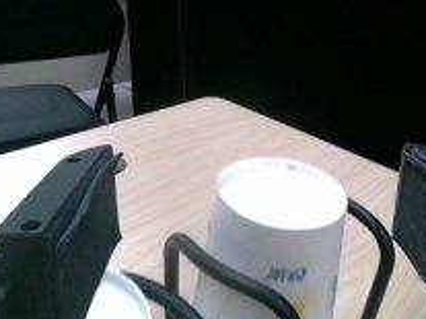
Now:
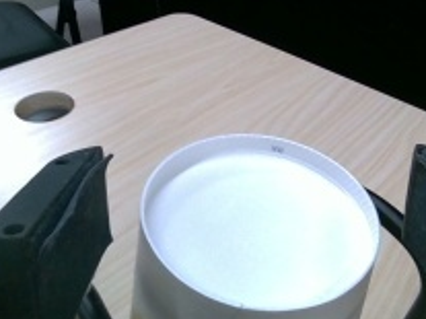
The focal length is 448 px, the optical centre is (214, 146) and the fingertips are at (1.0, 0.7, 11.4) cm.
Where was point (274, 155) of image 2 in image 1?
[289, 171]
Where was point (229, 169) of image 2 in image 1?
[253, 178]
